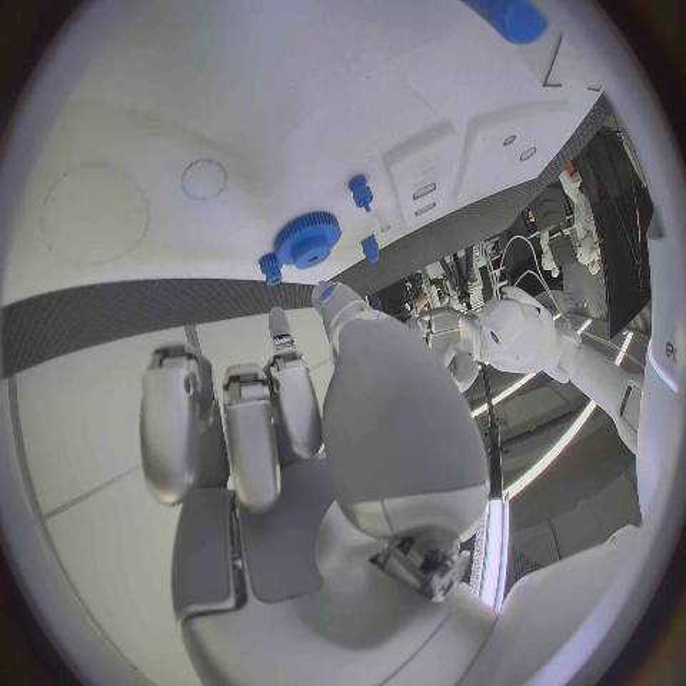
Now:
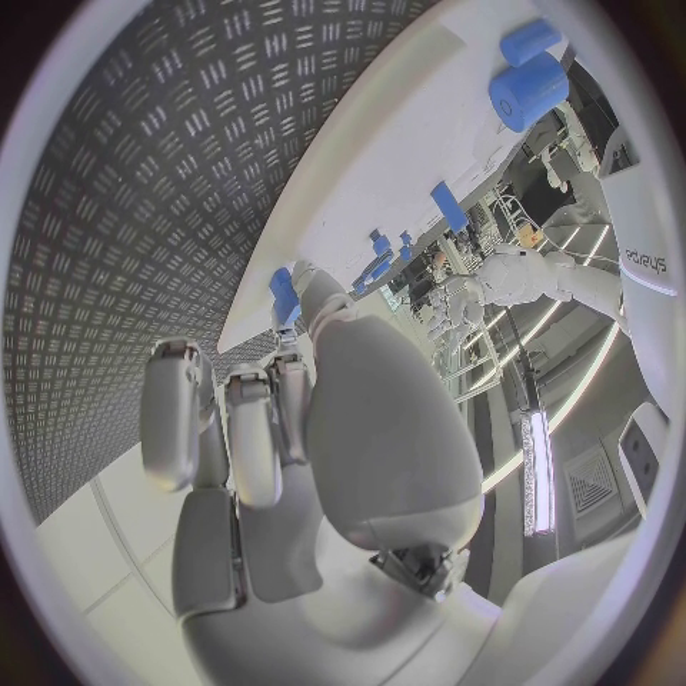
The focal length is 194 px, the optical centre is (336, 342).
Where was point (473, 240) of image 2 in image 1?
[463, 287]
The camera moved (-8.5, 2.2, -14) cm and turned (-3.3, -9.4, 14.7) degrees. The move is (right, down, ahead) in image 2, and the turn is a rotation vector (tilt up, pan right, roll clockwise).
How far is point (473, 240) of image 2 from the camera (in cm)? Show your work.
Match in image 1: (463, 287)
Lens distortion: too large to triangulate
Depth by eye ~ 70.6 cm
